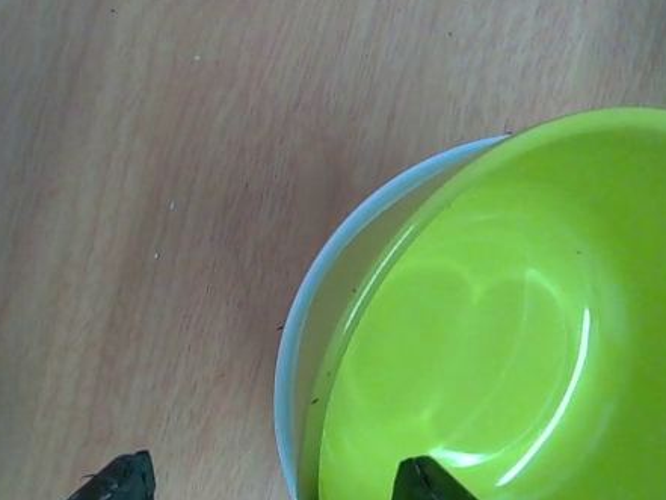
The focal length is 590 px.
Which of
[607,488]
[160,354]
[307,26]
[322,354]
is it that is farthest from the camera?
[307,26]

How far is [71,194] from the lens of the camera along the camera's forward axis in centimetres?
21.3

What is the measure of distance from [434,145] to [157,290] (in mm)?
117

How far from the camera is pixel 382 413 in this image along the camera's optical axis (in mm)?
143

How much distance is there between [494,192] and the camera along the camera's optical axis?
0.133 metres

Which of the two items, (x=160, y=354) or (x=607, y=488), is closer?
(x=607, y=488)

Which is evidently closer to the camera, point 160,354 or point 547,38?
point 160,354

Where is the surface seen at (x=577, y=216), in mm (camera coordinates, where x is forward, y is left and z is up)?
(140, -55, 7)

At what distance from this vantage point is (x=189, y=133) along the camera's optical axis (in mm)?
220

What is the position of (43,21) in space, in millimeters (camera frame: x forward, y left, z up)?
(220, 111, 88)

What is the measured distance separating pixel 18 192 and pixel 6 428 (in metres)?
0.087

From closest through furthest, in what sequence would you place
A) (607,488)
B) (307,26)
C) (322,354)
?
(322,354), (607,488), (307,26)

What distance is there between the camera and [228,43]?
0.742ft

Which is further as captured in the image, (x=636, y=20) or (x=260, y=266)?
(x=636, y=20)

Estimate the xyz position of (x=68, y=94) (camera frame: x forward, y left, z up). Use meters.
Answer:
(0.217, 0.100, 0.059)

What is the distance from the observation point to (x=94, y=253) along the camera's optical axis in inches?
8.30

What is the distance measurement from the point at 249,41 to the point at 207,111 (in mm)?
32

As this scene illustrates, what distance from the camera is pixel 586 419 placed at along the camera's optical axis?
15.4cm

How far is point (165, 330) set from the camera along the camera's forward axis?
210 mm

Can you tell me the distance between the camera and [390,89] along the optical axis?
23.0cm

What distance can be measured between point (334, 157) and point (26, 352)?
5.31 inches

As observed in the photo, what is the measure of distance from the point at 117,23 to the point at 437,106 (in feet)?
0.414

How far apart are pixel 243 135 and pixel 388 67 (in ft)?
0.200
